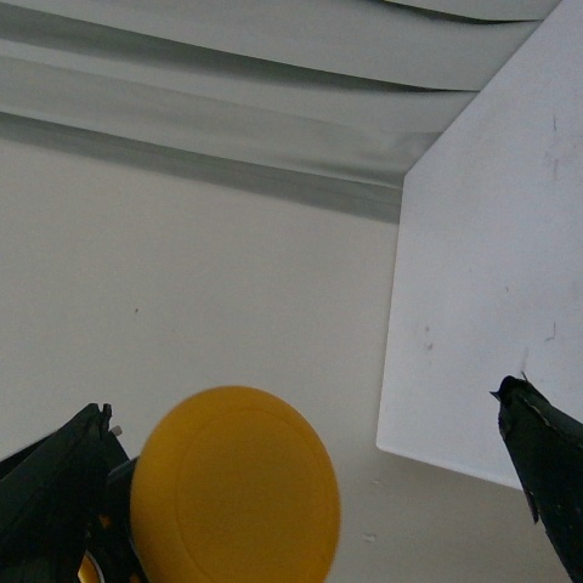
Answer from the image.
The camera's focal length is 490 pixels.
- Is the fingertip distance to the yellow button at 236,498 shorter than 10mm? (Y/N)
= N
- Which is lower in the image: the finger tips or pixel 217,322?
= the finger tips
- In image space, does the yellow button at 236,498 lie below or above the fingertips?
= below
